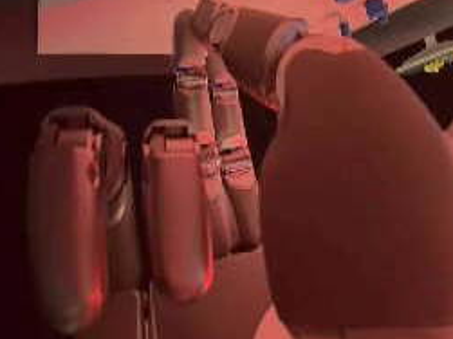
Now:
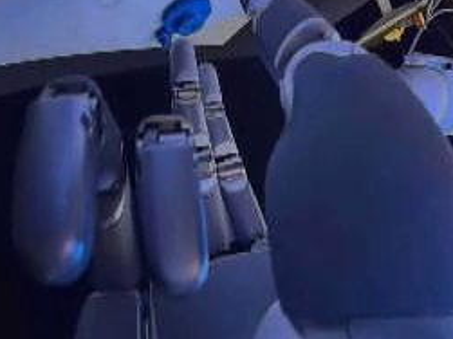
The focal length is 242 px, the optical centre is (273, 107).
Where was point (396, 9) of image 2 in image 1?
[440, 44]
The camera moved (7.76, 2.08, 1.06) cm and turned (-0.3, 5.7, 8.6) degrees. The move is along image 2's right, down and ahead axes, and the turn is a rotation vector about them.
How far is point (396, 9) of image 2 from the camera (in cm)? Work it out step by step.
In image 1: (440, 44)
Lens distortion: too large to triangulate
Depth ≈ 139.1 cm
